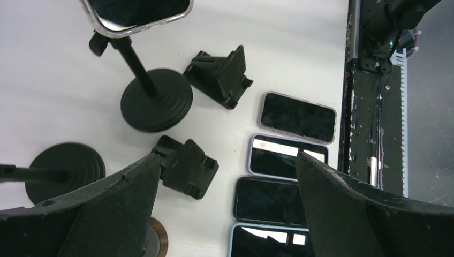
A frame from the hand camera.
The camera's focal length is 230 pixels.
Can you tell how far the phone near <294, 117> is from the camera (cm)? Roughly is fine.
44 cm
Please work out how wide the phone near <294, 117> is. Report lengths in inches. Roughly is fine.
3 in
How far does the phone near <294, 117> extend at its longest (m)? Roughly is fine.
0.15 m
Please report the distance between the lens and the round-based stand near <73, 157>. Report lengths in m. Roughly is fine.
0.37 m
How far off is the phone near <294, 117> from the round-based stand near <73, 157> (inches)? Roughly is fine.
15 in
